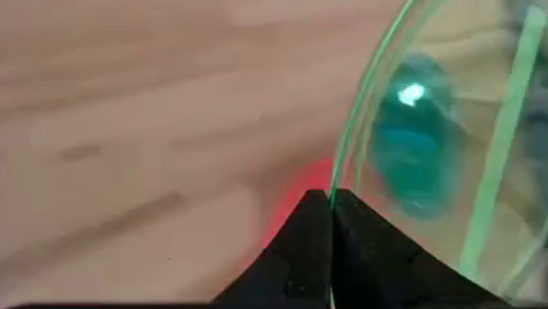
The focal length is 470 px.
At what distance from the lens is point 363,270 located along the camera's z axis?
0.233ft

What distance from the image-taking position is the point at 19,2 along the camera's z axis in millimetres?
206

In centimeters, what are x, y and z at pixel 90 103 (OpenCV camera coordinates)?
(-8.9, -2.5, 22.9)

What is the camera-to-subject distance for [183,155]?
266 millimetres

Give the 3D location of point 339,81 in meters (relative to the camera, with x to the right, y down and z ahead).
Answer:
(0.052, -0.057, 0.363)

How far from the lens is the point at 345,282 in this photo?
0.08m

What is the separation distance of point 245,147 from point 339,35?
13.0cm

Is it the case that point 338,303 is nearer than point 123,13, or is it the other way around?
point 338,303

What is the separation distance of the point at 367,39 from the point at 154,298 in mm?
260

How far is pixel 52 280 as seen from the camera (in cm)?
21.9

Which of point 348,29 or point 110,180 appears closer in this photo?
point 110,180

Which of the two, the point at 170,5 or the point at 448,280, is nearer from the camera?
the point at 448,280

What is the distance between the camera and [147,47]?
0.25 m

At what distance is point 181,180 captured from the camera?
0.872ft

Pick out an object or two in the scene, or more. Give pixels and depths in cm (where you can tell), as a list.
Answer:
- wooden bench (39,54): 21.2 cm
- green plate (503,96)

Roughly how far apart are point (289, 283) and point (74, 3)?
20.6 cm

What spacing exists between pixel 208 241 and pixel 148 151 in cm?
6.6

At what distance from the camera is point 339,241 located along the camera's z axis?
0.271 feet
